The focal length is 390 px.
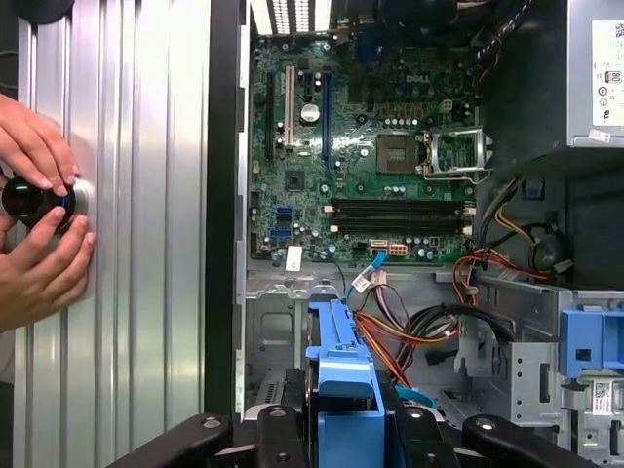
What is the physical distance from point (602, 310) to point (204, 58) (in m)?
0.448

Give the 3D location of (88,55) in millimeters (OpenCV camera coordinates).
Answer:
(-255, -210, 435)

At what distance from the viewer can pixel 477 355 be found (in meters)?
0.378

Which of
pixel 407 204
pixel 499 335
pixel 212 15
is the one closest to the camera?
pixel 212 15

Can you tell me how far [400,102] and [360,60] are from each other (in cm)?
6.3

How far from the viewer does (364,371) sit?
0.408ft

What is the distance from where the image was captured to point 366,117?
41.9 cm

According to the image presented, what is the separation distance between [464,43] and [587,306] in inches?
10.29

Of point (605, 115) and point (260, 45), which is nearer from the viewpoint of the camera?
point (605, 115)

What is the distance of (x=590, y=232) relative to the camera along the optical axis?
389mm

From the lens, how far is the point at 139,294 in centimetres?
43.4

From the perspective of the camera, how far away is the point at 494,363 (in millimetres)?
376

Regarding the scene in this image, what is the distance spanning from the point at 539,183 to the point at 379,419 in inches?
16.03

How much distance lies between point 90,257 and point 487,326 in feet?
1.404

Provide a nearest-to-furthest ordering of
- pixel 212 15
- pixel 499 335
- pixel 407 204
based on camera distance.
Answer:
pixel 212 15
pixel 499 335
pixel 407 204

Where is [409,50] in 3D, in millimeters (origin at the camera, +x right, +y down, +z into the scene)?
(106, -207, 419)

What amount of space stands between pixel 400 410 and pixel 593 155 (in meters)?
0.298

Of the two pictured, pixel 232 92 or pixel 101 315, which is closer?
pixel 232 92

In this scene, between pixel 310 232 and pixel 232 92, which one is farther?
pixel 310 232

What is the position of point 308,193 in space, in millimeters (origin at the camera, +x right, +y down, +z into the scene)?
(-4, -49, 419)

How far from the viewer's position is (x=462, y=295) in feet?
1.351

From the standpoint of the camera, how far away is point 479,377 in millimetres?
404

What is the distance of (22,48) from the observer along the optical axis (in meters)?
0.433
